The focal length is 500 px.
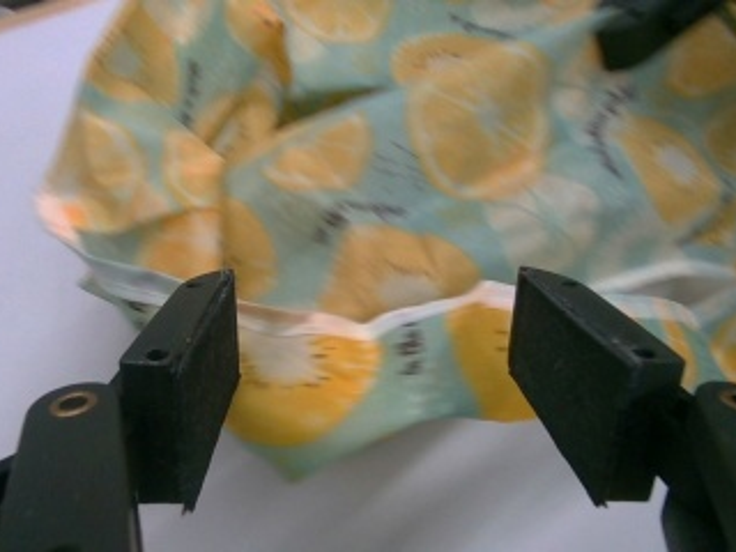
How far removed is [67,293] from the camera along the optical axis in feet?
0.637

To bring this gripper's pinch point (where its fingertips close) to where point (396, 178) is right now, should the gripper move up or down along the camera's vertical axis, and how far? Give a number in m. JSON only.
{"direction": "up", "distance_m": 0.038}

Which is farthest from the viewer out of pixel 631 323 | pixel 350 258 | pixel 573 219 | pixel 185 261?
pixel 573 219

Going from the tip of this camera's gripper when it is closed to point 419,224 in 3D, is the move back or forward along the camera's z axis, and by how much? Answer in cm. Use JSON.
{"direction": "forward", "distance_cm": 3.9}

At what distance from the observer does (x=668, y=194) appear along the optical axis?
0.179 meters

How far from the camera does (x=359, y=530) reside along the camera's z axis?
0.147 metres

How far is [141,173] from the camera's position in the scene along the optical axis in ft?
0.446

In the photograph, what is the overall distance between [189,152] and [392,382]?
91mm

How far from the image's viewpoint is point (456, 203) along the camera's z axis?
162 mm

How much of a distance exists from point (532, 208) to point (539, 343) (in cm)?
8.5

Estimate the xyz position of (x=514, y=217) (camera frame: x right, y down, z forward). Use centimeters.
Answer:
(4.6, -1.9, 16.4)

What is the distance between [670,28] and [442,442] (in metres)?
0.159

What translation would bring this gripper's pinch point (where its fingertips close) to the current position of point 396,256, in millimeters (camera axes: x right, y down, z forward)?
(9, -13, 35)

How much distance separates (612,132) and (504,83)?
0.044 m

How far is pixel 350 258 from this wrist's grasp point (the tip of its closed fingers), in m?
0.035

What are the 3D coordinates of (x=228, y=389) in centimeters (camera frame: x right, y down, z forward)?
(-2.6, 2.1, 9.0)

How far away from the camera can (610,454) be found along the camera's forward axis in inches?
2.94

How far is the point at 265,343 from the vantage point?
0.099 meters

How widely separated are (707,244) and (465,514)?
123mm

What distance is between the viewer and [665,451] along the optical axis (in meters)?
0.072

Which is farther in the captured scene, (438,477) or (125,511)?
(438,477)

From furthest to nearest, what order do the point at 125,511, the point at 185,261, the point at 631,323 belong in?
1. the point at 185,261
2. the point at 631,323
3. the point at 125,511

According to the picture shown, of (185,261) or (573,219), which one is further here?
(573,219)

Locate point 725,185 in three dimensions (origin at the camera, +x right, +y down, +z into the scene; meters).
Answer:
(0.124, -0.032, 0.185)

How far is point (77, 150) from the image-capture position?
0.124 m

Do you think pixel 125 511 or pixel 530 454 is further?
pixel 530 454

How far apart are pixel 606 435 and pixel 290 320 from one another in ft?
0.192
